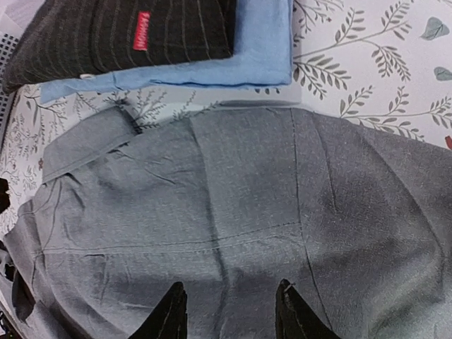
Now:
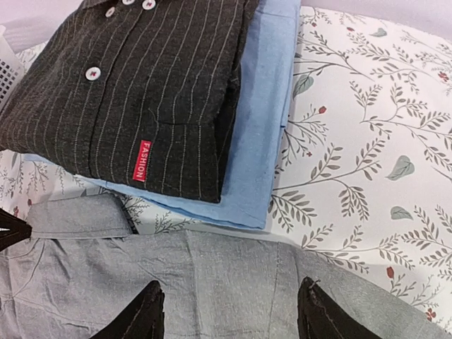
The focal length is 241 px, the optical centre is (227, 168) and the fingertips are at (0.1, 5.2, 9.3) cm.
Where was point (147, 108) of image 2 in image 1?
out of view
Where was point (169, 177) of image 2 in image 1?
[171, 36]
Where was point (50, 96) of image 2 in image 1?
[51, 17]
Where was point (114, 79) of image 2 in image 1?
out of view
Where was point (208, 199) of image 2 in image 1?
[218, 52]
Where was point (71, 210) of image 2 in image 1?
[80, 136]
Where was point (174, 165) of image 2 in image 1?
[175, 23]
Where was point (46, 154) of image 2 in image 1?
[50, 66]
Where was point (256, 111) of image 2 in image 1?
out of view
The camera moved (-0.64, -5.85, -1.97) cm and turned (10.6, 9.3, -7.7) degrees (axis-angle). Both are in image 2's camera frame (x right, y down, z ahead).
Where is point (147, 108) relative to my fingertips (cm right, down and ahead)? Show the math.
In image 1: out of view, so can't triangulate
Estimated depth: about 14.0 cm
Right of the camera: about -4.9 cm
Down from the camera: about -3.7 cm
Offset = (right, down, depth) - fingertips = (-4.9, -3.7, 14.0) - (0.1, 5.2, 9.3) = (-5.0, -8.9, 4.7) cm
If I closed now, would that point be between the fingertips? no
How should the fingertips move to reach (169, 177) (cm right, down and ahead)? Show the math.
In image 1: (171, 36)
Lens distortion: too large to triangulate
Estimated depth: about 13.8 cm
Right of the camera = (x - centre x) * depth / focal length = (169 - 227) * 13.8 / 241 = -3.3 cm
Down from the camera = (y - centre y) * depth / focal length = (177 - 168) * 13.8 / 241 = 0.5 cm
Offset = (right, down, depth) - fingertips = (-3.3, 0.5, 13.8) - (0.1, 5.2, 9.3) = (-3.4, -4.7, 4.5) cm
If I closed now, would that point be between the fingertips? no
